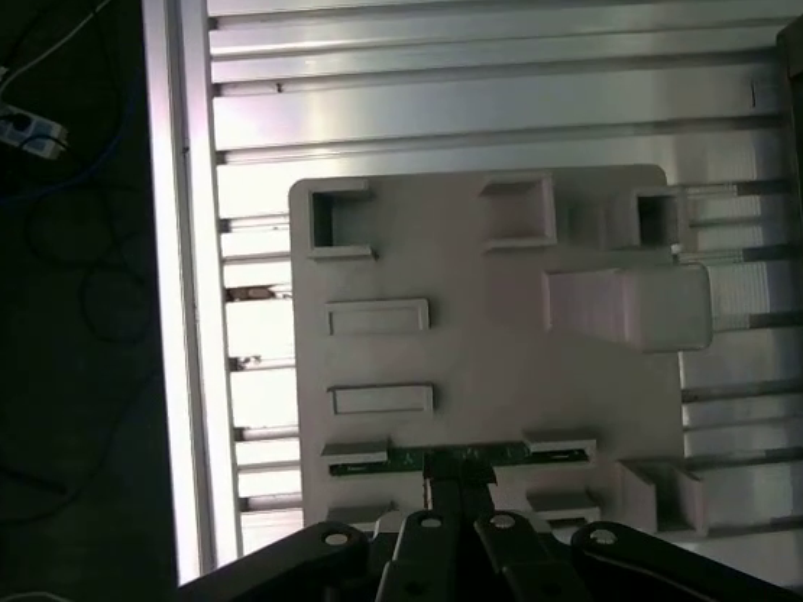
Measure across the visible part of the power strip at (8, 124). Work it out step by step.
Actual size ≈ 7.1 cm
Edge pixels: (2, 141), (15, 107)
Size in pixels = √((15 − 2)² + (141 − 107)²) = 36 px
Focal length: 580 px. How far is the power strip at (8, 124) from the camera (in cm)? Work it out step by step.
Depth = focal length × actual size / size in pixels = 580 × 7.1 / 36 = 114.4 cm
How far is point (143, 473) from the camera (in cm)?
112.4
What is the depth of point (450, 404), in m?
0.321
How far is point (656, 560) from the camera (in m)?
0.105
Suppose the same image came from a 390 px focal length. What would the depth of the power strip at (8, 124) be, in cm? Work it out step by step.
Depth = focal length × actual size / size in pixels = 390 × 7.1 / 36 = 76.9 cm
